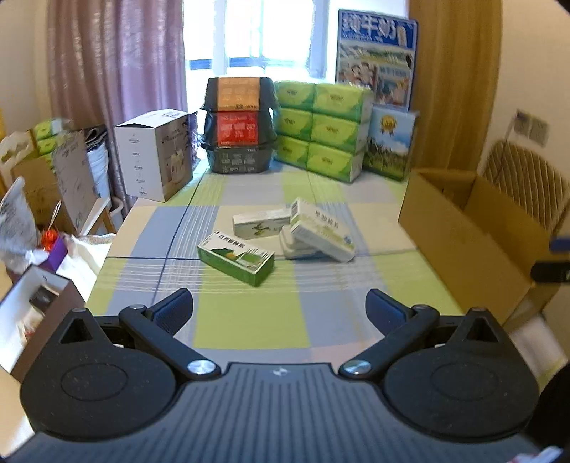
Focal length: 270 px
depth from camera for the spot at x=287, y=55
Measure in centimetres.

Close to 152.7 centimetres.

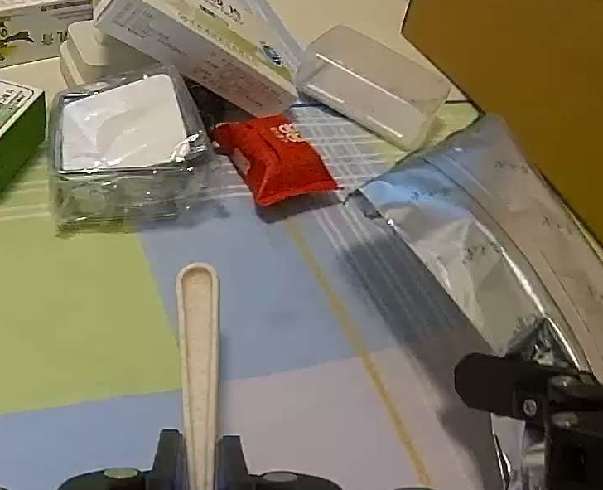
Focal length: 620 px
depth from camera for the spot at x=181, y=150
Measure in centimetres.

Close to 25.6 centimetres.

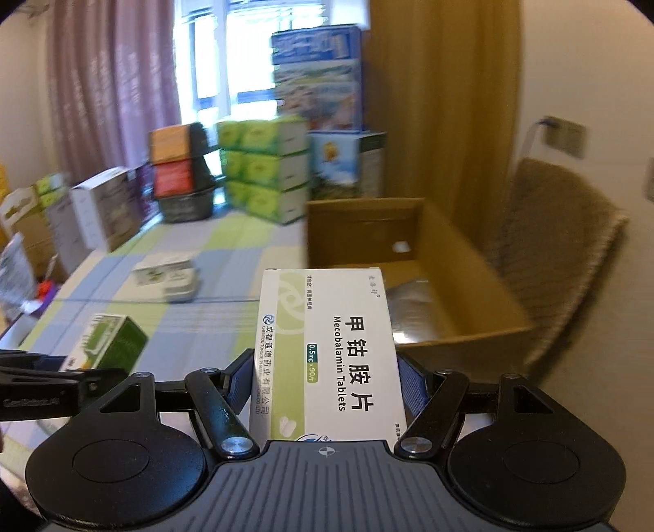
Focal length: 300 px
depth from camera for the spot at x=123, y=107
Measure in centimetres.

Close to 123.4 centimetres.

